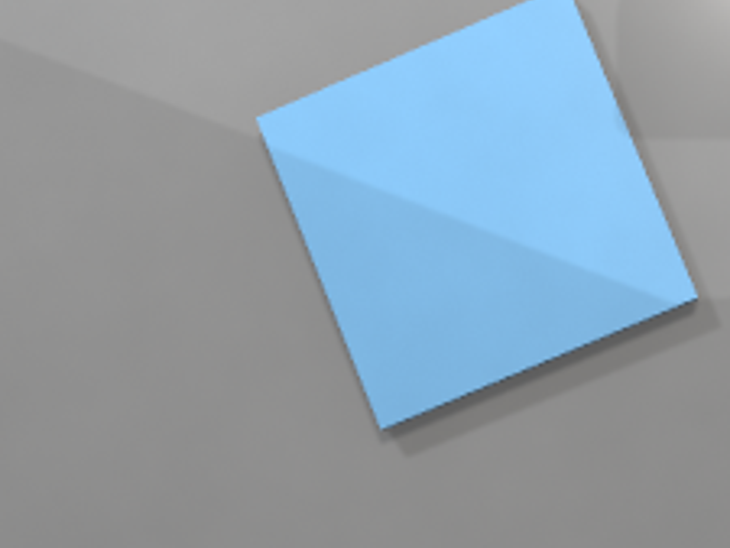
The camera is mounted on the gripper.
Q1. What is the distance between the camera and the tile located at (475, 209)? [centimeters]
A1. 29.1

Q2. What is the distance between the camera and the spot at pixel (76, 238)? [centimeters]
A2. 33.1

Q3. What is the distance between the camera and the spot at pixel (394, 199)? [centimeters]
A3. 29.8

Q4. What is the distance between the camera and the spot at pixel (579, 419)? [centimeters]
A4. 27.9

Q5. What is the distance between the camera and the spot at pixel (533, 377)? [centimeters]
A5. 28.5

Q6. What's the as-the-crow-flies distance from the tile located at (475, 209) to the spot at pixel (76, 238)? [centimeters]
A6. 11.9

